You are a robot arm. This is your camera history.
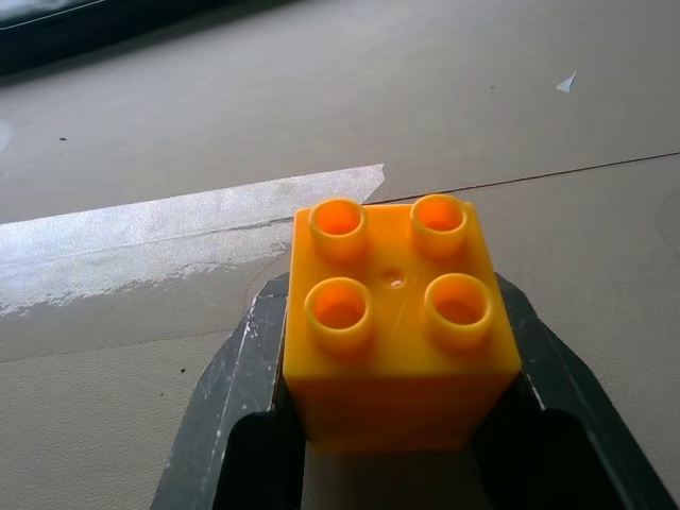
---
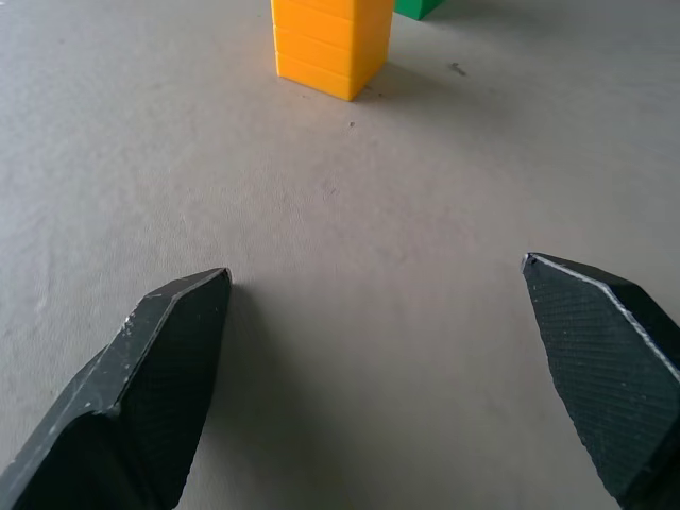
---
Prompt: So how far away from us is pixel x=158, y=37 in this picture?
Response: approximately 17.1 cm

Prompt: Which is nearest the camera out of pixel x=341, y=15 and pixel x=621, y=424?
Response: pixel x=621, y=424

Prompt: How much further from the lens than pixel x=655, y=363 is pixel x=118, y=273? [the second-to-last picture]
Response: approximately 4.0 cm

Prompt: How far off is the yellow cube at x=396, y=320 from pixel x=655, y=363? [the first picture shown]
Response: approximately 6.2 cm

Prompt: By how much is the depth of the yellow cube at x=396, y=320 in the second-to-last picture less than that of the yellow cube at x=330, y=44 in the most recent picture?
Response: 7.1 cm

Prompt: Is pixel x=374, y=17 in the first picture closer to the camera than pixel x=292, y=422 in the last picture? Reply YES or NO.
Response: NO

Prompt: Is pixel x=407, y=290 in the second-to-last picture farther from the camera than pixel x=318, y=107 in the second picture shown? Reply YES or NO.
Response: NO

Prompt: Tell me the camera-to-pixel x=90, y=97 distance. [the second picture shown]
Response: approximately 14.6 cm

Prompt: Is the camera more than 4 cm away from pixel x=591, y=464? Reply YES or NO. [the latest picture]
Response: YES

